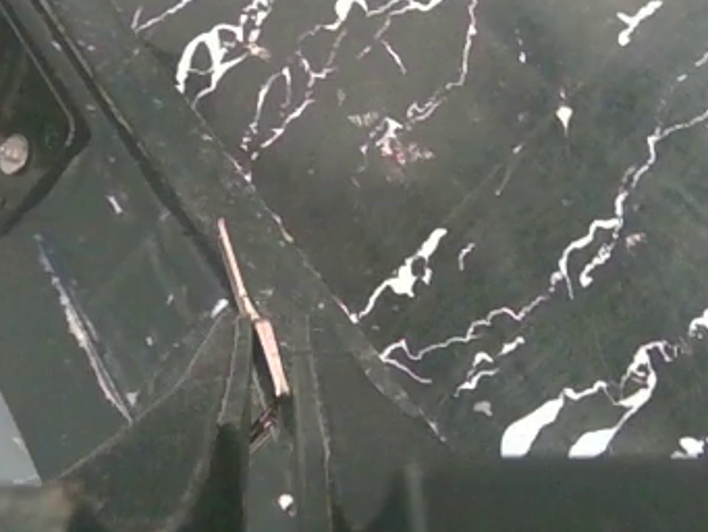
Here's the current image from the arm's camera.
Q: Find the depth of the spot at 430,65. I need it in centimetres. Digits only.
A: 31.0
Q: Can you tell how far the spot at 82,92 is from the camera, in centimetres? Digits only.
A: 40.6
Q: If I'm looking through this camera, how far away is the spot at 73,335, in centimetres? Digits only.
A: 38.0
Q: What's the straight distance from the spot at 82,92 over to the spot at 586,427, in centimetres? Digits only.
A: 27.0
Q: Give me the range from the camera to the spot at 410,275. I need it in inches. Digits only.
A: 11.9
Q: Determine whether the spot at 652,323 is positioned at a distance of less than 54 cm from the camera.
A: Yes.
